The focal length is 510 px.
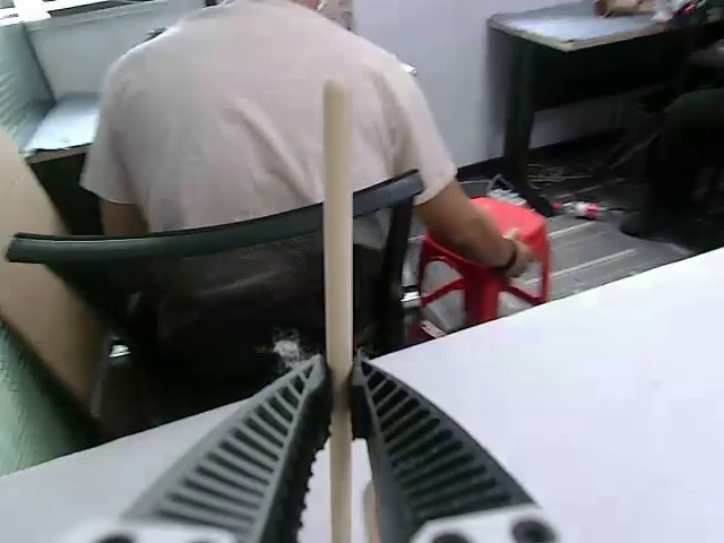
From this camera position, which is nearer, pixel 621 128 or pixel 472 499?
pixel 472 499

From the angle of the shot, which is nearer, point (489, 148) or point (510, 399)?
point (510, 399)

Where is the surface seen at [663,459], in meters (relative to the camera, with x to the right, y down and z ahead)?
(0.267, 0.166, 0.439)

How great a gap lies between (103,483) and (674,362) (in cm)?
54.4

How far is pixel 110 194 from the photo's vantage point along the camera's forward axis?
656mm

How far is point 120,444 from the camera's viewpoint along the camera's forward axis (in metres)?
0.472

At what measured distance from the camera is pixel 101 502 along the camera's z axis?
1.419 feet

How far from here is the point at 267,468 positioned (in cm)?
9.4

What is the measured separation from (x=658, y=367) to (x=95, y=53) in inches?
67.82

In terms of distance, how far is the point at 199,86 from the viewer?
1.884ft

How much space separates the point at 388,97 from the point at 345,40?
0.085 meters

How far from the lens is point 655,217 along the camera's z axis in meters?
1.876

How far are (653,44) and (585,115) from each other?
14.23 inches

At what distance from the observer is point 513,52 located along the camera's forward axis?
2004 mm

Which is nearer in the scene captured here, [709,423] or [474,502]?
[474,502]

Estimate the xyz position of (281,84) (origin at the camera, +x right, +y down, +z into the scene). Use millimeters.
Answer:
(-78, -205, 585)

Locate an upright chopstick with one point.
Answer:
[337,204]

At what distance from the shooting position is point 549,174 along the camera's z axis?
7.255ft
